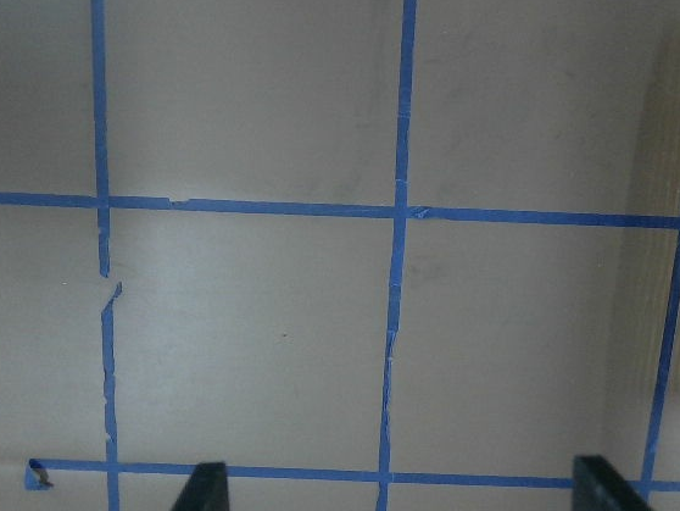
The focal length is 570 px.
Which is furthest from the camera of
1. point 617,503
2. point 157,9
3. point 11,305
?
point 11,305

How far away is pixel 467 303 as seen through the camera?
1.567ft

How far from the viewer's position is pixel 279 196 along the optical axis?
46.6cm

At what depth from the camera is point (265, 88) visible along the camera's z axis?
0.452 metres

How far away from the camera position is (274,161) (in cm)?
46.2

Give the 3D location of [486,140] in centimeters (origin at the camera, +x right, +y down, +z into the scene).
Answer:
(11.8, -9.2, 45.5)

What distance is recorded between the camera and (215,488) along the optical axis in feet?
0.437

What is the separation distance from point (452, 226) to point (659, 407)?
0.248 meters

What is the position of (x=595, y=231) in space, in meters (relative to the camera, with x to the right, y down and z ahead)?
(0.212, -0.020, 0.465)

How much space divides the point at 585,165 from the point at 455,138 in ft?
0.357

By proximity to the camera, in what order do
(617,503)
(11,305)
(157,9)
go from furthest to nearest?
(11,305), (157,9), (617,503)

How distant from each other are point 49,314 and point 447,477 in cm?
37.7

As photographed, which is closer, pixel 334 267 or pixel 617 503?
pixel 617 503

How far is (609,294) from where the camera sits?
0.474 meters

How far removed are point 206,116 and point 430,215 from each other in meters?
0.197

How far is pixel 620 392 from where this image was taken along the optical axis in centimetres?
48.7

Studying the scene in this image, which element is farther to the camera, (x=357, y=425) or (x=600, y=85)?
(x=357, y=425)

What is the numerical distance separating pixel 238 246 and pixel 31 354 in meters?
0.206

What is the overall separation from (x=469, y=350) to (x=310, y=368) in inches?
5.48

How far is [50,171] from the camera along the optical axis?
1.533 feet

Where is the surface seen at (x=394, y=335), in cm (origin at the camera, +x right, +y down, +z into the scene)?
(4.7, 6.9, 48.4)

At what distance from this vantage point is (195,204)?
0.468 m

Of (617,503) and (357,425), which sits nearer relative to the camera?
(617,503)
